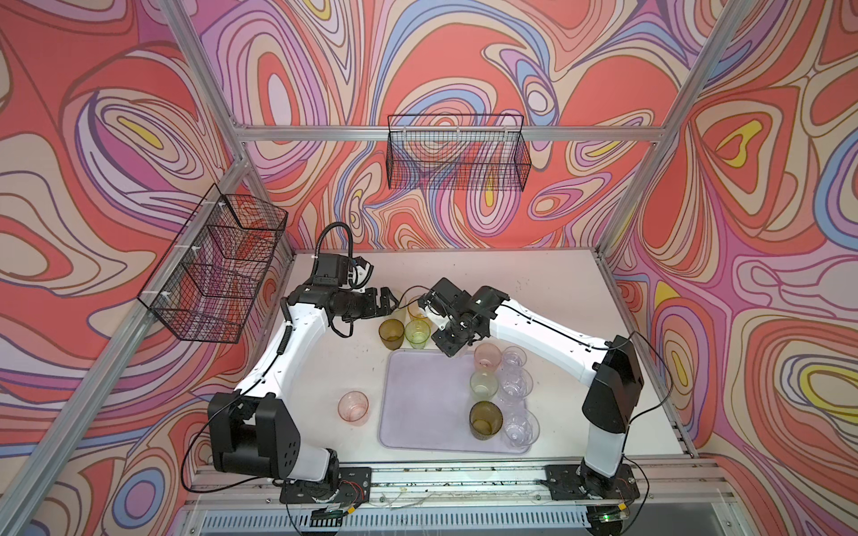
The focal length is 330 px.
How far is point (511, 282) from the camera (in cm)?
113.8
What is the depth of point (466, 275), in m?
1.167
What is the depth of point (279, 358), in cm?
47.4
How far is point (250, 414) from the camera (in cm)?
46.0
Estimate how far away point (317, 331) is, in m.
0.557
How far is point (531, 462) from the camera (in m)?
0.792
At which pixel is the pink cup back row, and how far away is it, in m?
(487, 356), 0.923 m
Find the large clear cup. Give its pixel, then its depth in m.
(522, 428), 0.823 m
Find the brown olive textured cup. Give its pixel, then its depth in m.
(485, 418), 0.834 m
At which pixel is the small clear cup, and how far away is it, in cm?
(516, 356), 90.8 cm
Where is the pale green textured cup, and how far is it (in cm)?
(483, 385), 89.5 cm
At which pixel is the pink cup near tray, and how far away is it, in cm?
(354, 406), 86.2 cm
